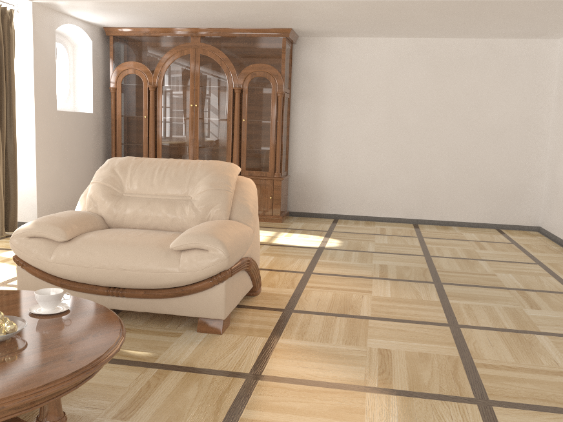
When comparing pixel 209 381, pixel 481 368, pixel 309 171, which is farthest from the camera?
pixel 309 171

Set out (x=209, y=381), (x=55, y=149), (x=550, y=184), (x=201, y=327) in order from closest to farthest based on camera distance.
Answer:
1. (x=209, y=381)
2. (x=201, y=327)
3. (x=55, y=149)
4. (x=550, y=184)

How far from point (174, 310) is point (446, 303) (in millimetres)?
1845

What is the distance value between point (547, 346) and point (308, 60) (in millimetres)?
5048

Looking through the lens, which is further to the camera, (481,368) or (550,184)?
(550,184)

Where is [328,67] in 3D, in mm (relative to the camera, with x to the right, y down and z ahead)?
(592, -1818, 7252)

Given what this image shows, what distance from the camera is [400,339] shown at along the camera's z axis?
316 cm

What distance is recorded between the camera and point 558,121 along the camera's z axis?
6608 mm

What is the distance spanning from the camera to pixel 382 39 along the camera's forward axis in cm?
710

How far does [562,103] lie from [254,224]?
456 cm

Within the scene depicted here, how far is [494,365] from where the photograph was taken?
2839 millimetres

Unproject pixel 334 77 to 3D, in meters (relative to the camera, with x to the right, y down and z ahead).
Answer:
(0.67, -1.70, 7.25)

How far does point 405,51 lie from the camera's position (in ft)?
23.2

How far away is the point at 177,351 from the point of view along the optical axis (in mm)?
2855

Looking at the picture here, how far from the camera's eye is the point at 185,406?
230 centimetres

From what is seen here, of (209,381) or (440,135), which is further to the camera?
(440,135)

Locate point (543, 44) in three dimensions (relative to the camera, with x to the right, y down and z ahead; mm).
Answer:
(3104, -1974, 6795)

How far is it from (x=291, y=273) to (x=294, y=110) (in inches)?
133

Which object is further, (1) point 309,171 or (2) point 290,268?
(1) point 309,171

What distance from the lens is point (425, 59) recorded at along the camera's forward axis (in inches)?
277

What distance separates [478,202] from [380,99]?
1.77 m

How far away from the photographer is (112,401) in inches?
91.2

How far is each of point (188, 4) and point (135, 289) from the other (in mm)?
3426
